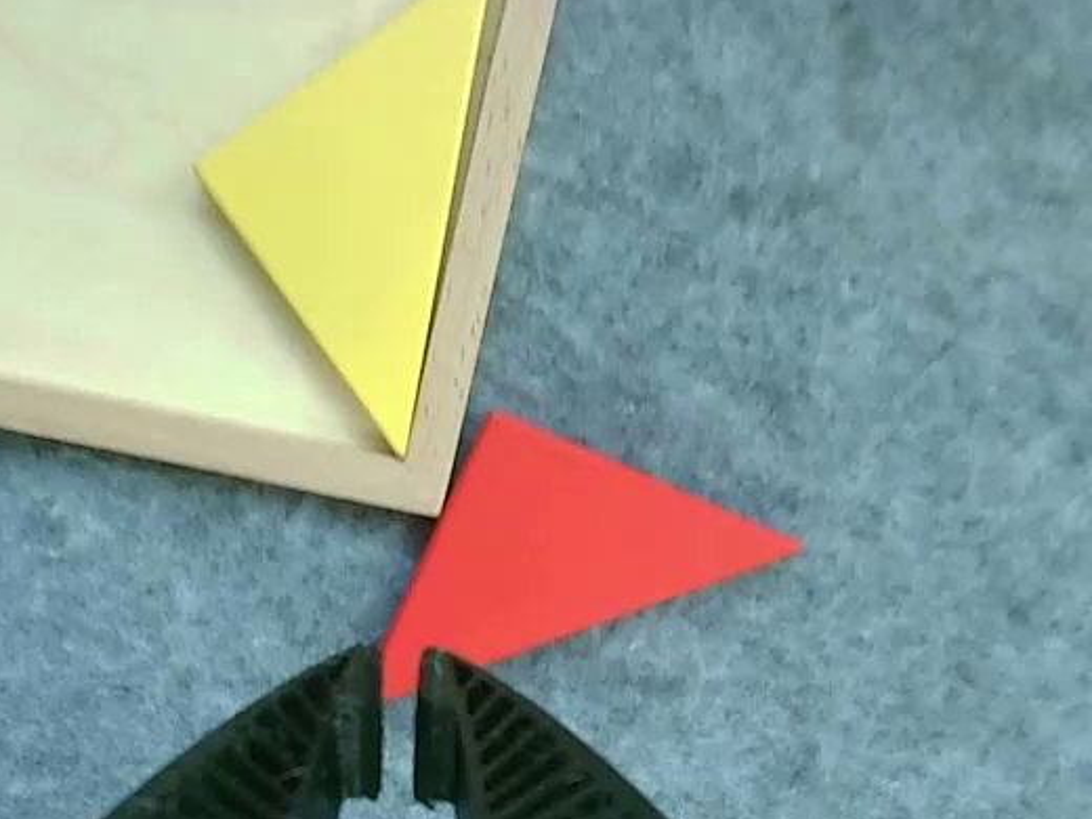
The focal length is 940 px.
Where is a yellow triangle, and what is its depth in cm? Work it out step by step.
Pixel: (332, 185)
Endpoints: (204, 180), (446, 223)
Span in the image = √((446 - 204)² + (223 - 180)²) = 246 px
Physical span ≈ 4.6 cm
Distance = focal length · physical span / span in the image = 940 · 4.6 / 246 = 17.6 cm
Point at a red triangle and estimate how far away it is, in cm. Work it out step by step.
Pixel: (557, 538)
Endpoints: (521, 420), (595, 625)
Span in the image = √((595 - 521)² + (625 - 420)²) = 218 px
Physical span ≈ 4.5 cm
Distance = focal length · physical span / span in the image = 940 · 4.5 / 218 = 19.4 cm
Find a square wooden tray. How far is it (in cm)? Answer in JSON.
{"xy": [38, 295], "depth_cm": 19.1}
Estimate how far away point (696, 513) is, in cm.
19.0
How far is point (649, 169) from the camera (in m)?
0.188
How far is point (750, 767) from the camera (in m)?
0.207
